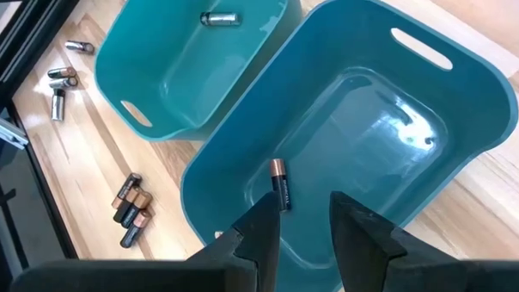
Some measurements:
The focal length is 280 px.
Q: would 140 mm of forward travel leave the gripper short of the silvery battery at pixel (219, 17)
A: yes
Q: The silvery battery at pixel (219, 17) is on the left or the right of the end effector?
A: left
